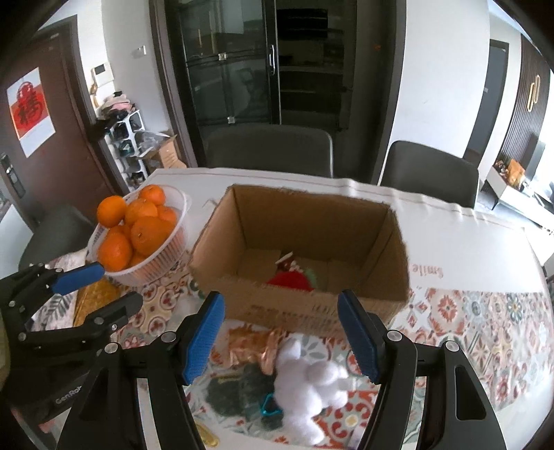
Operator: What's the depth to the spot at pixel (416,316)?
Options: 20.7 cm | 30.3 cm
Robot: 30.3 cm
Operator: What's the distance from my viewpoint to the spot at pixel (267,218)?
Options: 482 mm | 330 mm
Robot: 330 mm
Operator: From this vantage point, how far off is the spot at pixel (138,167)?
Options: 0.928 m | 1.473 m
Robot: 1.473 m
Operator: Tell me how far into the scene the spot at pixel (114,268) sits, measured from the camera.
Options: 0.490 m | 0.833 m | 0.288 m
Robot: 0.288 m
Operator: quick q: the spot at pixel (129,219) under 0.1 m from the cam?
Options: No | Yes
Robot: No
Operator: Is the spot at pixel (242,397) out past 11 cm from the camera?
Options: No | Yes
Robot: Yes
